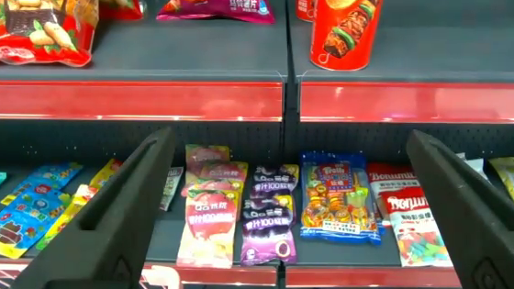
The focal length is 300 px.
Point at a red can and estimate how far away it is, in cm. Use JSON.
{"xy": [349, 1], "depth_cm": 26.4}
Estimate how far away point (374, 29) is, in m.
0.289
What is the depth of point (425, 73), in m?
0.290
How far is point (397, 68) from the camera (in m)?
0.300
